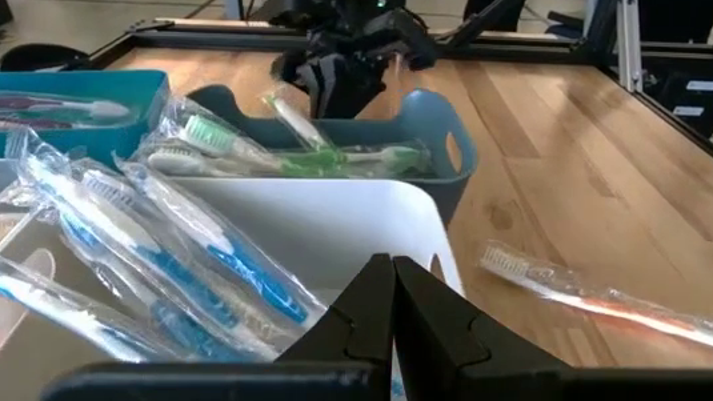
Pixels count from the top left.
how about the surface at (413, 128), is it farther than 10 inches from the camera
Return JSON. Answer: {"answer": true}
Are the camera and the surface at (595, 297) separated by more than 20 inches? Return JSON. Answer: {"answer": false}
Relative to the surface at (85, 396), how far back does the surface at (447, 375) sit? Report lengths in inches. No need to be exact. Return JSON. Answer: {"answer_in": 1}
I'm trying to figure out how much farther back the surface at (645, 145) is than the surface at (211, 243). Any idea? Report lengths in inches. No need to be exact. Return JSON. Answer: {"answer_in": 11}
